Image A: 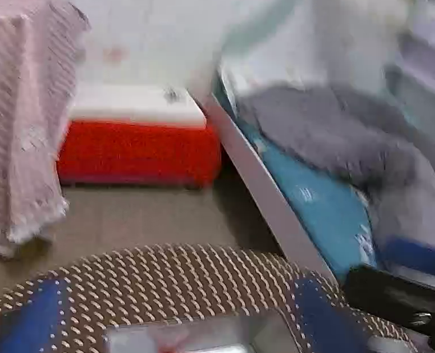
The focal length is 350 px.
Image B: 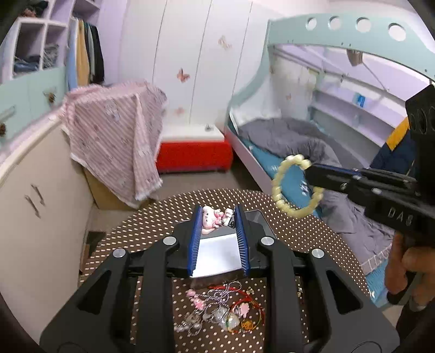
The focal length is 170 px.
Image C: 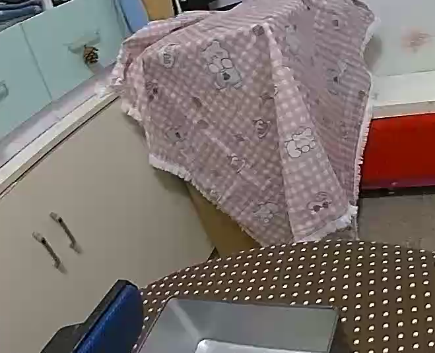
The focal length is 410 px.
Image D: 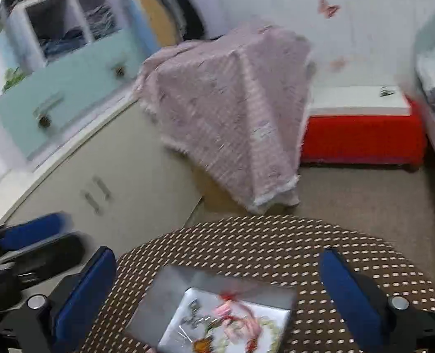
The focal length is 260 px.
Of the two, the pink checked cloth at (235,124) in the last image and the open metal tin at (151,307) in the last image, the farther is the pink checked cloth.
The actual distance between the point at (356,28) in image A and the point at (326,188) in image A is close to 1.140m.
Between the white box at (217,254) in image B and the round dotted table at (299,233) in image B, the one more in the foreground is the white box.
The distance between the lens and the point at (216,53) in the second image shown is 1.302m.
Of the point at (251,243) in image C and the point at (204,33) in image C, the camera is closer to the point at (204,33) in image C.
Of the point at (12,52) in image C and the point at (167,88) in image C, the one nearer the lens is the point at (12,52) in image C.
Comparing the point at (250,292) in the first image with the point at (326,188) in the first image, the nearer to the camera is the point at (250,292) in the first image.
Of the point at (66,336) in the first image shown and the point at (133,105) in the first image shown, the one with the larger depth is the point at (133,105) in the first image shown.
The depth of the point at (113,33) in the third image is 1.202m.
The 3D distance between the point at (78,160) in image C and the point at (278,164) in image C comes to 0.516m.
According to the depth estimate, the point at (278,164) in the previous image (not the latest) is 1.056m from the camera.
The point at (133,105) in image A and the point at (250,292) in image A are 1.194m apart.
